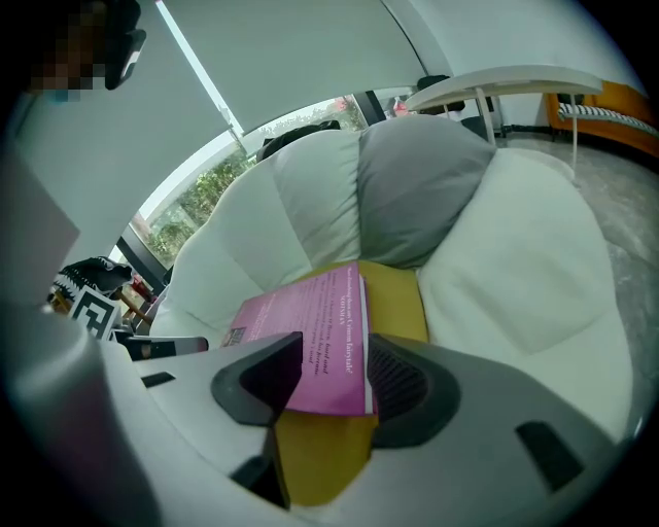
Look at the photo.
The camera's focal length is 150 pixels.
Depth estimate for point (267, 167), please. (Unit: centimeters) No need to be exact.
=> Its depth is about 36 centimeters.
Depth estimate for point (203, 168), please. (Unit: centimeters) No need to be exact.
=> Its depth is about 63 centimeters.
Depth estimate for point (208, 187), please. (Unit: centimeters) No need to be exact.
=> Its depth is about 67 centimeters.
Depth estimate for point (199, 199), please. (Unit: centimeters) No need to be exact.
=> Its depth is about 66 centimeters.
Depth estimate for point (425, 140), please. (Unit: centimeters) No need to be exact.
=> Its depth is about 18 centimeters.
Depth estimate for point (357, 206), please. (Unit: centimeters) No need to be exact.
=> Its depth is about 30 centimeters.
